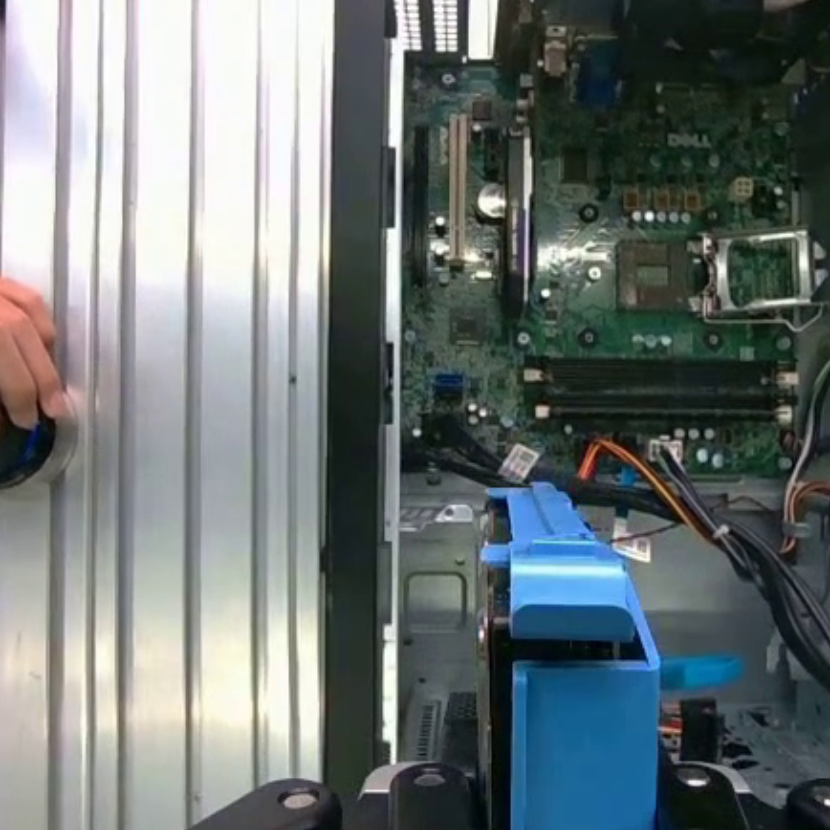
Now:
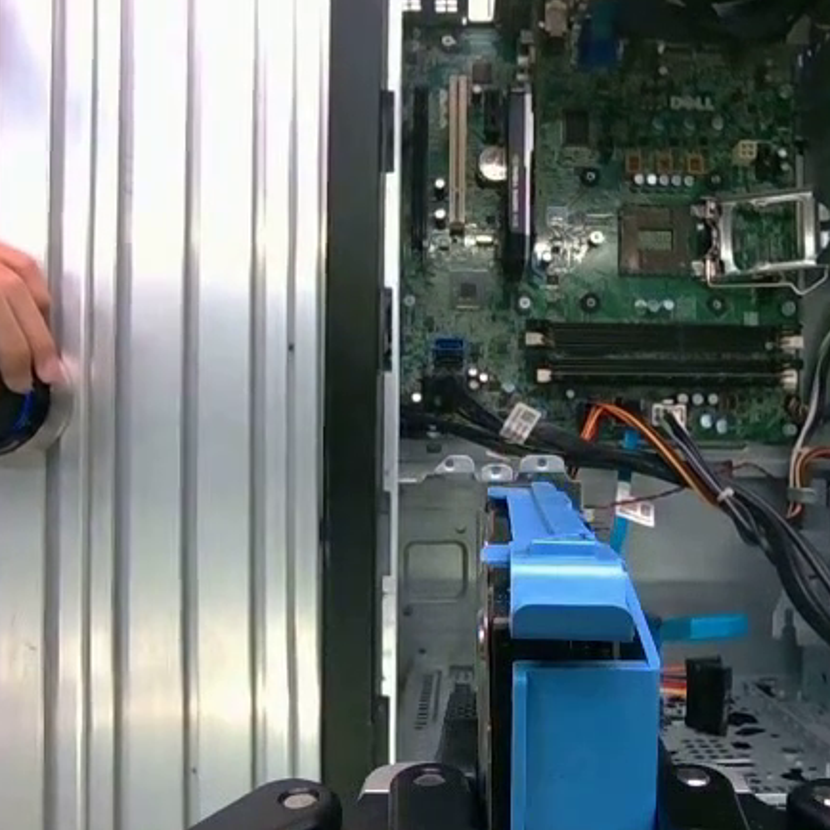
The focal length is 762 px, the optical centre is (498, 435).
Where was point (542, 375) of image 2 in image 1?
[540, 411]
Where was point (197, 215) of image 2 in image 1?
[201, 249]
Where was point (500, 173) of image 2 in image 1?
[499, 209]
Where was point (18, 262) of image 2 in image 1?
[23, 298]
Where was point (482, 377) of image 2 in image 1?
[482, 412]
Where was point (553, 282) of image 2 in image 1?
[552, 317]
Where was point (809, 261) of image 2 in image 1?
[804, 298]
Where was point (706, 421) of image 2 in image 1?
[702, 455]
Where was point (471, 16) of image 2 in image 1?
[471, 54]
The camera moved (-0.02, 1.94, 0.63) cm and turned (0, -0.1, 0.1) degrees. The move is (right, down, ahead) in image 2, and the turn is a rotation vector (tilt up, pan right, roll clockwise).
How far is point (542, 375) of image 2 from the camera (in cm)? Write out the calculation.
Match in image 1: (540, 411)
Lens distortion: small
Corrected for the turn = (540, 411) rotated by (0, 0.1, -0.1) degrees = (541, 411)
Shift in y = 411 - 375 = 36 px
Pixels from centre = 411 - 435 = -24 px
Depth = (focal length * move down - pixels from centre * move ahead) / shift = (762 * 1.94 - (-24) * 0.63) / 36 = (1478.28 - (-15.12)) / 36 = 1493.4 / 36 = 41.5 cm
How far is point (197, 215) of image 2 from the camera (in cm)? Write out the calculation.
Match in image 1: (201, 249)
Lens distortion: small
Corrected for the turn = (201, 249) rotated by (0, 0.1, -0.1) degrees = (202, 250)
Shift in y = 250 - 215 = 35 px
Pixels from centre = 250 - 435 = -185 px
Depth = (focal length * move down - pixels from centre * move ahead) / shift = (762 * 1.94 - (-185) * 0.63) / 35 = (1478.28 - (-116.55)) / 35 = 1594.83 / 35 = 45.6 cm
